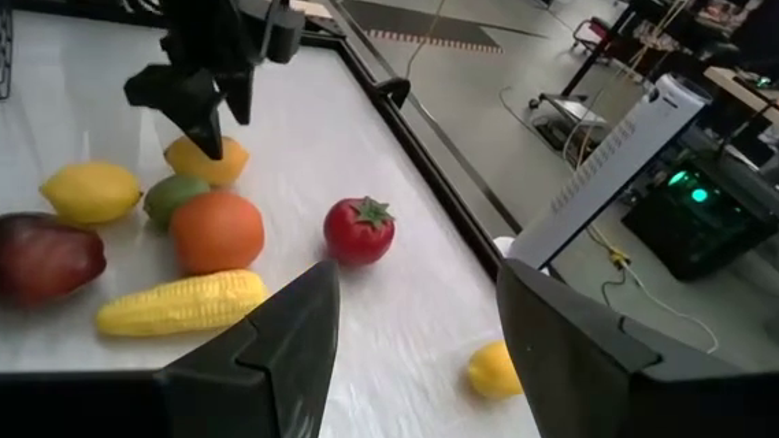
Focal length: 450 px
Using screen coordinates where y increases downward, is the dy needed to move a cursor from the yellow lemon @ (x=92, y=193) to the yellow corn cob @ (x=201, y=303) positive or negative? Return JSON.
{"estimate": "positive"}
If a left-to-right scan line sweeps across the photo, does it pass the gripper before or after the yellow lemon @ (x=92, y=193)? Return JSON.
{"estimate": "after"}
